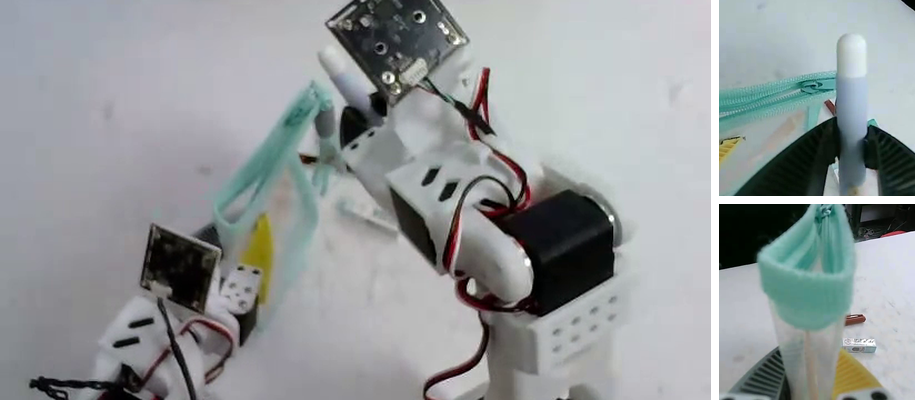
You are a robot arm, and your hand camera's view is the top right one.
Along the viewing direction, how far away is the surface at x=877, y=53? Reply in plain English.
The depth is 44 cm.
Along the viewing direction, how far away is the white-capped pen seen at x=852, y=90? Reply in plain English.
The depth is 13 cm.
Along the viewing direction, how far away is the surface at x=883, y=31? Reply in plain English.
The depth is 46 cm.
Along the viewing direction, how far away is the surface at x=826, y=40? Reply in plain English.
The depth is 44 cm.
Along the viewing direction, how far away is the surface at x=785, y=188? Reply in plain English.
The depth is 9 cm.
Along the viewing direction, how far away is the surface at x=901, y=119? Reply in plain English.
The depth is 41 cm.
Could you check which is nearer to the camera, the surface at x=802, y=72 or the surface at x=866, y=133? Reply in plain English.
The surface at x=866, y=133, by the look of it.
